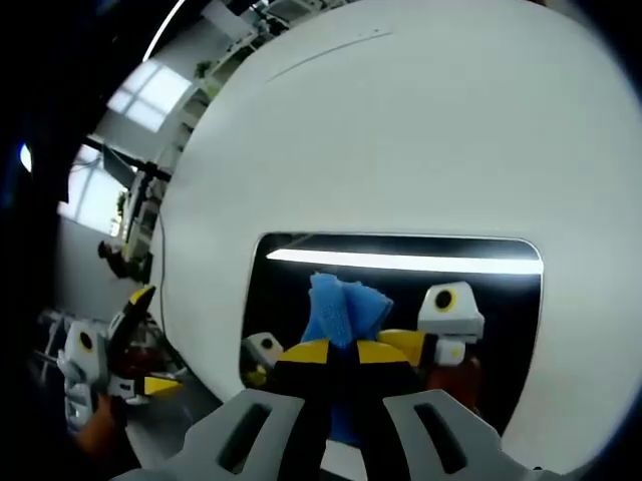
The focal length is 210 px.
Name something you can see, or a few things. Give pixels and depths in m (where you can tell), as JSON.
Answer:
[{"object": "crumpled blue cloth", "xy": [341, 311], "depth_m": 0.109}, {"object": "rectangular mirror", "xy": [401, 291]}, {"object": "ceiling light strip", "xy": [401, 262], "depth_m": 0.130}]

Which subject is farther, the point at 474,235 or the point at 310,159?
the point at 310,159

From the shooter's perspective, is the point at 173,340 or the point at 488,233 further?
the point at 173,340

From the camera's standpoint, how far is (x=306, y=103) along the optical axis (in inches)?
9.59

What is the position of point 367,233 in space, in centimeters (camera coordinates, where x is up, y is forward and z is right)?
(0.7, 14.7, 2.4)

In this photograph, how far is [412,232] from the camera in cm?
13.5

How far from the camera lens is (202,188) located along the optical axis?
34.3 centimetres

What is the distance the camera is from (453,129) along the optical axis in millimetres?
135

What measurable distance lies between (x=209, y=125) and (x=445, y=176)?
664mm

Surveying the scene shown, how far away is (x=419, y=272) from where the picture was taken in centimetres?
12.2

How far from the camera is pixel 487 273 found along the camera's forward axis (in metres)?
0.10

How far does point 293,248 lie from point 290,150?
0.12 m

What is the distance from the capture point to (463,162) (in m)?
0.13

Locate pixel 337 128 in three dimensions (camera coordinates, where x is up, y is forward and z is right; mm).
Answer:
(121, 198, 5)

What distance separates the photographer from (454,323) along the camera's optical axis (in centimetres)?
9.8

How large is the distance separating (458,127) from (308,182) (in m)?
0.15

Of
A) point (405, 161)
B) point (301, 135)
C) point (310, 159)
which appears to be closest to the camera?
point (405, 161)

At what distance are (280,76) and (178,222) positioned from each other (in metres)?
0.39
